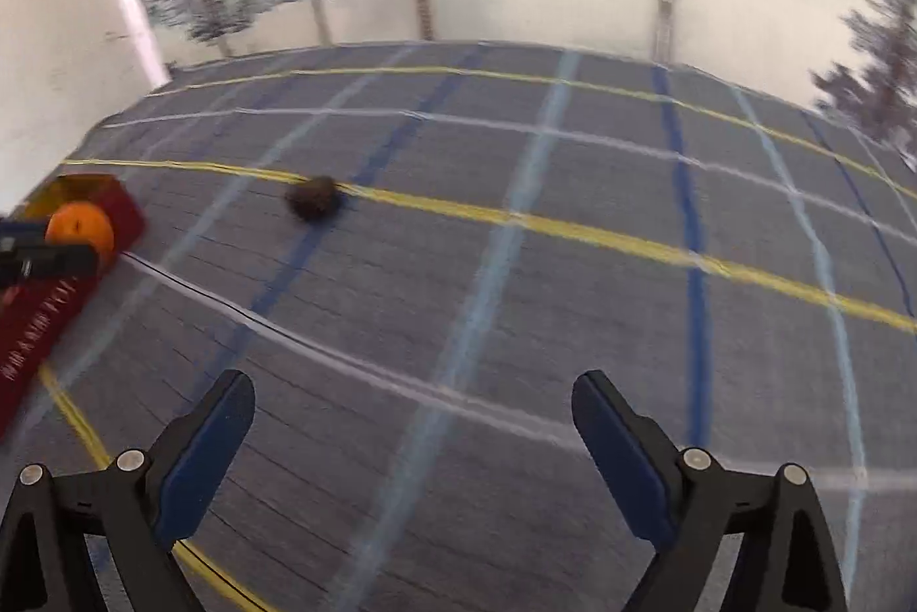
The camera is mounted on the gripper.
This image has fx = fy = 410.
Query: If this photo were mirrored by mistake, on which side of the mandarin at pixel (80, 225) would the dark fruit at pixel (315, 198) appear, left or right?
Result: Left
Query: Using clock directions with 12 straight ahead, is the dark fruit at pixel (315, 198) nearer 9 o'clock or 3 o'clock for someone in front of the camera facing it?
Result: 3 o'clock
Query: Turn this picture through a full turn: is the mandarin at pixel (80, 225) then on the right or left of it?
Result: Left
